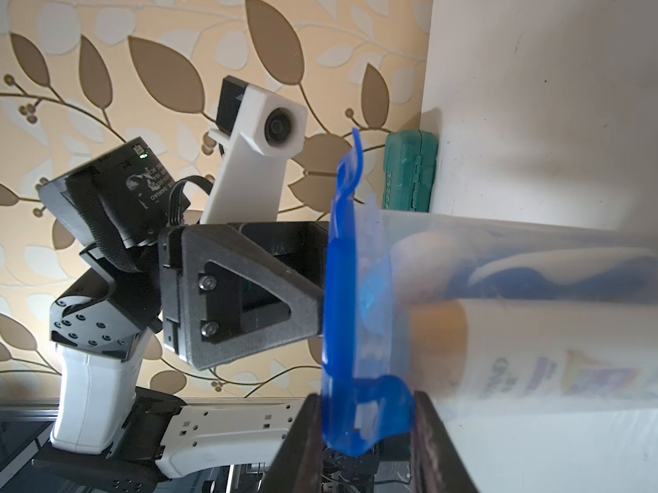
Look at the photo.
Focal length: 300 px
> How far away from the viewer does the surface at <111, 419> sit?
12.9in
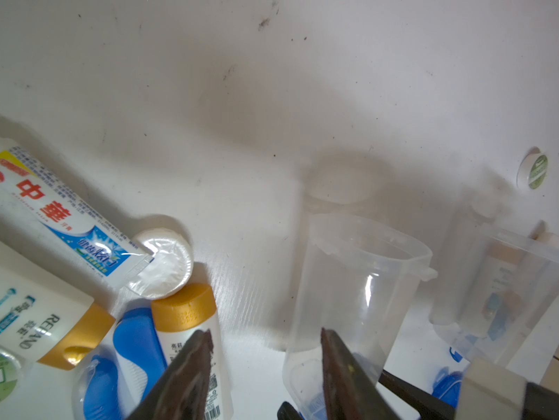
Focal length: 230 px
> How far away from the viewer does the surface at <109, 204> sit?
5.5in
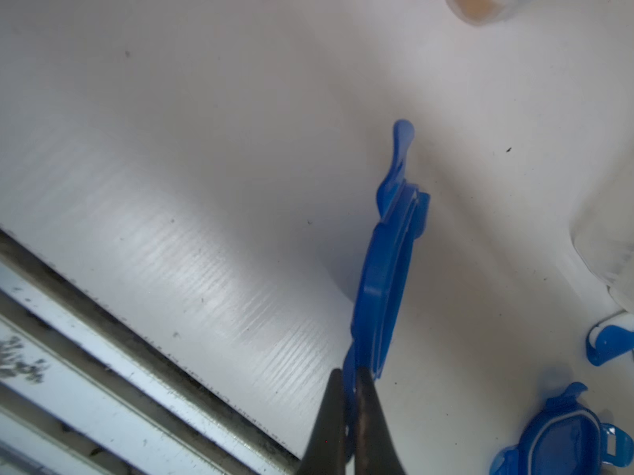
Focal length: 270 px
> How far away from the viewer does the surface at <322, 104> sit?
6.4in
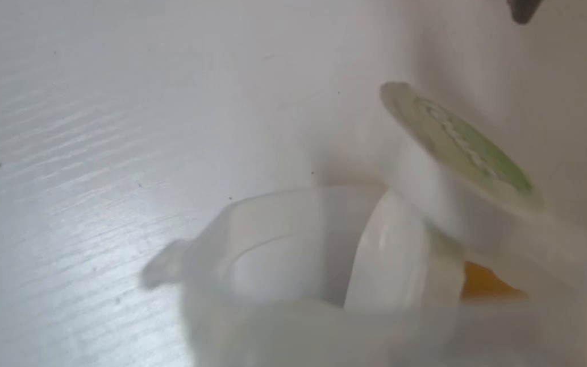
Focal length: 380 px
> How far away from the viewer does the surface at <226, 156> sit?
5.3in
